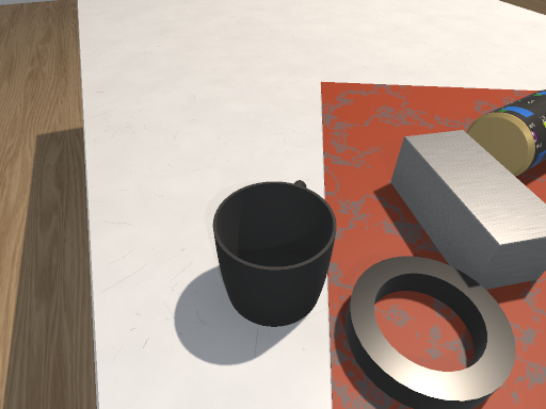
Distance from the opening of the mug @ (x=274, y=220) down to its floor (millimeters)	73 millimeters
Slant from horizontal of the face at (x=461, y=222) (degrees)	90°
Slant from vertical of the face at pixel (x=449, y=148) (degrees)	90°
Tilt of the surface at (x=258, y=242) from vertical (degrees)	6°
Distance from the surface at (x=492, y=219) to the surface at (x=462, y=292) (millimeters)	60 millimeters
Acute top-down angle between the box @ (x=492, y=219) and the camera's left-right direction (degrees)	78°
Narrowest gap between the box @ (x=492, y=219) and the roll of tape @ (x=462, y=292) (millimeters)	7 millimeters
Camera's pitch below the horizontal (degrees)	43°
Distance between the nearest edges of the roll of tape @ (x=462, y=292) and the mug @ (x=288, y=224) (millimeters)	21 millimeters
